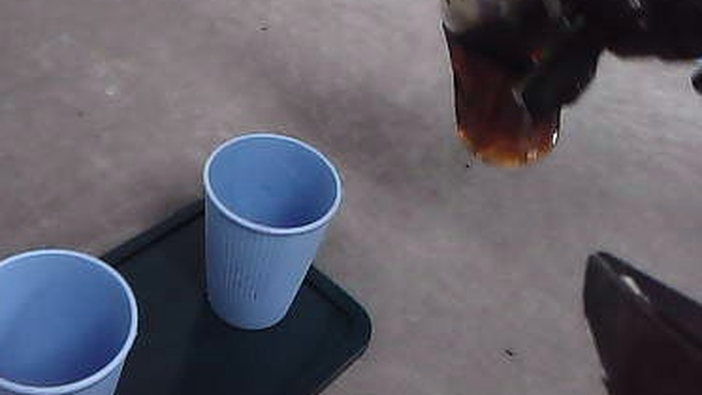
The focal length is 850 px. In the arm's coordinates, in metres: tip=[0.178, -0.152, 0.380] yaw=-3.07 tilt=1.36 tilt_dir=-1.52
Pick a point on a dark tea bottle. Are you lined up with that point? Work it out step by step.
Dark tea bottle: pixel (495, 12)
Going straight down, the gripper lands: below the image
Error right in the image ≈ 0.142 m
Error up in the image ≈ 0.344 m
Image right, in the arm's axes = (cos(yaw), sin(yaw)) = (cos(-3.07), sin(-3.07)) = (-0.997, -0.072)
Image up, in the arm's axes = (-sin(yaw), cos(yaw)) = (0.072, -0.997)
Move = error right × image right + error up × image up = 0.142 × (-0.997, -0.072) + 0.344 × (0.072, -0.997) = (-0.117, -0.353) m
Goal = tip + move = (0.178, -0.152) + (-0.117, -0.353) = (0.061, -0.505) m
Length of the move = √((-0.117)² + (-0.353)²) = 0.372 m
Lined up (within 0.02 m)? 0.372 ≥ 0.02, so no
